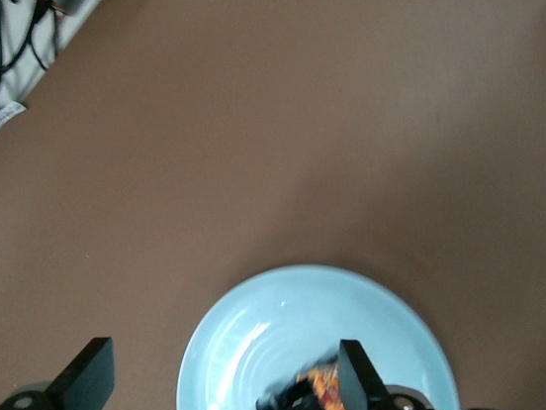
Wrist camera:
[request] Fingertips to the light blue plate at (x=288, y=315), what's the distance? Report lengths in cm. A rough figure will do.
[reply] 12
